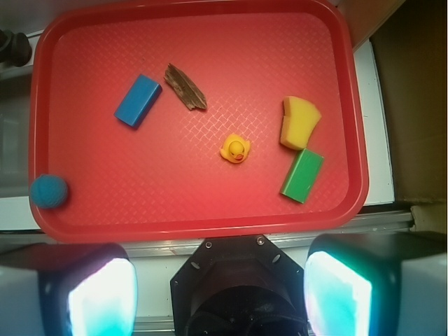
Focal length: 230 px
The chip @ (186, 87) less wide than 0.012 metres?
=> no
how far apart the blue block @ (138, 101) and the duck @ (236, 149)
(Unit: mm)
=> It's about 132 millimetres.
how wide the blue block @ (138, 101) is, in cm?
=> I'd put it at 3.2 centimetres.
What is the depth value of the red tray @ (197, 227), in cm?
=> 26.8 centimetres from the camera.
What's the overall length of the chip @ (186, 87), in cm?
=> Around 7.0 centimetres, longest side.
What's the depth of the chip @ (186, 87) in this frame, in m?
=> It's roughly 0.283 metres from the lens.
